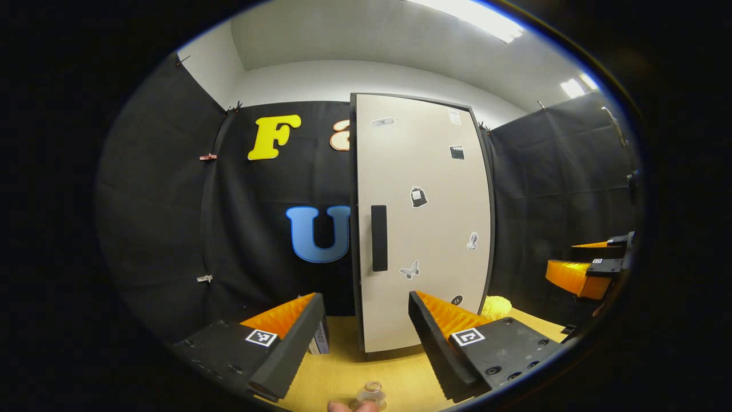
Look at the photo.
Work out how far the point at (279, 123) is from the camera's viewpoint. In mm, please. approx. 845 mm
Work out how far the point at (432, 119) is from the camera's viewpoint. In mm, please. approx. 434 mm
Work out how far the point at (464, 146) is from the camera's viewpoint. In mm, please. approx. 435 mm
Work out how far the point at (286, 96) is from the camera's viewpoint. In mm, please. approx. 884 mm
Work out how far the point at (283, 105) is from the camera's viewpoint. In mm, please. approx. 860 mm
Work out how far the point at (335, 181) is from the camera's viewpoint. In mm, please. approx. 870 mm
